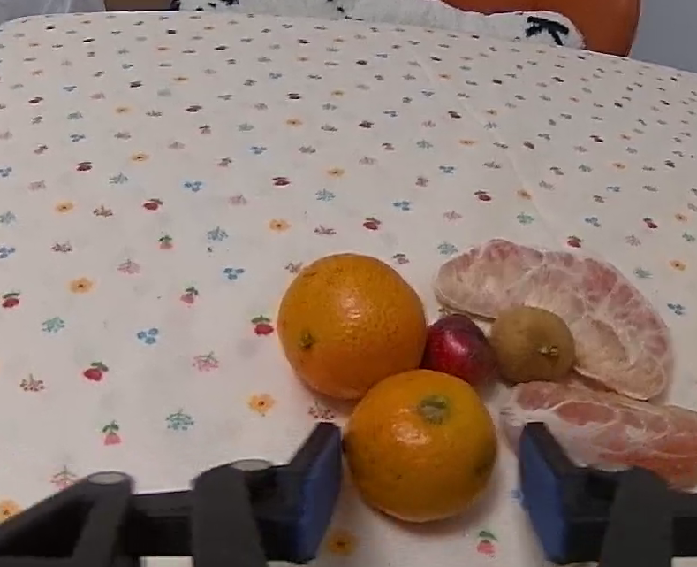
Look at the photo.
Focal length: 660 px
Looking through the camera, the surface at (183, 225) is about 25.0 centimetres away.
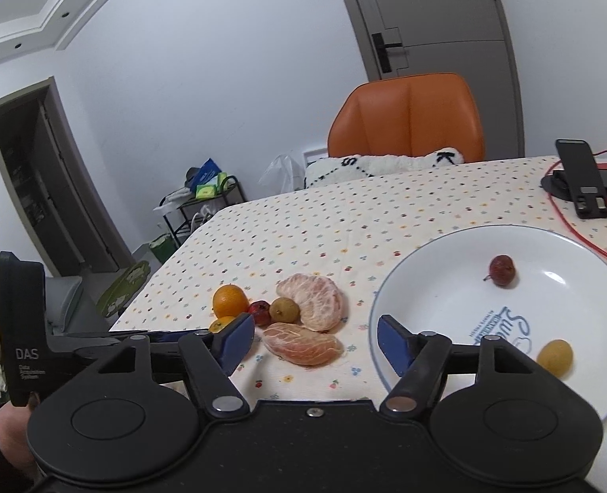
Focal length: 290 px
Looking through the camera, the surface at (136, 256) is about 257.7 centimetres away.
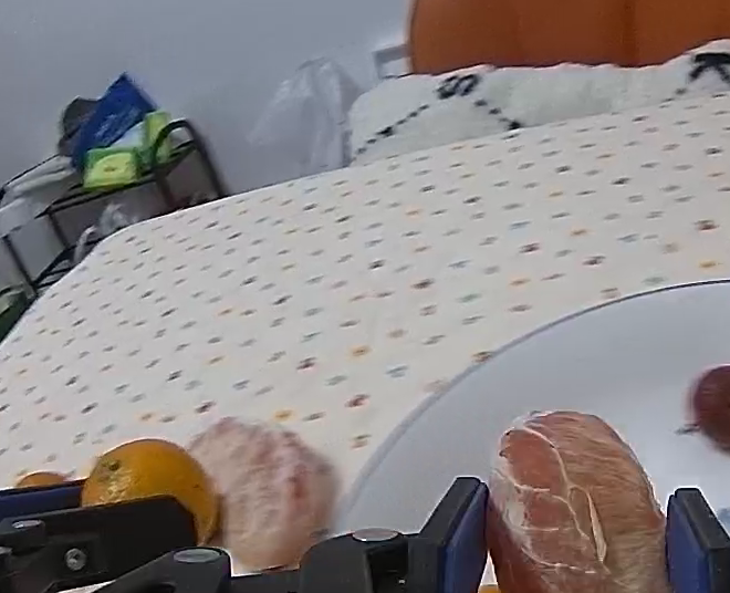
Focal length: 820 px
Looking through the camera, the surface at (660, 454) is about 24.9 centimetres away.
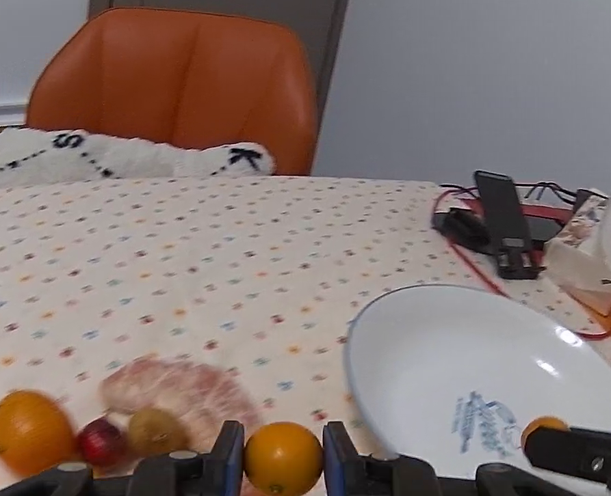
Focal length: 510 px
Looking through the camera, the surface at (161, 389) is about 24.5 centimetres away.
